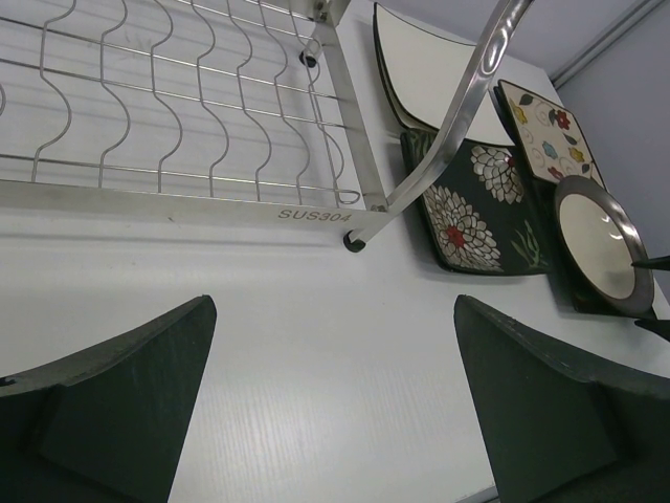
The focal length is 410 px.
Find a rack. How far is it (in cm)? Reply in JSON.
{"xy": [180, 110], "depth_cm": 39.3}
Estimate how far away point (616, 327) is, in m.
0.597
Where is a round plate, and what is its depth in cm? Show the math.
Pixel: (601, 238)
Edges: (562, 181), (647, 309)
Size in pixels = √((647 - 562)² + (309 - 181)²) = 154 px
Physical size ≈ 22.1 cm
Depth = focal length · physical size / size in pixels = 410 · 22.1 / 154 = 58.8 cm
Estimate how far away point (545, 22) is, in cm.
79.8
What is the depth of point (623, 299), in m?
0.581
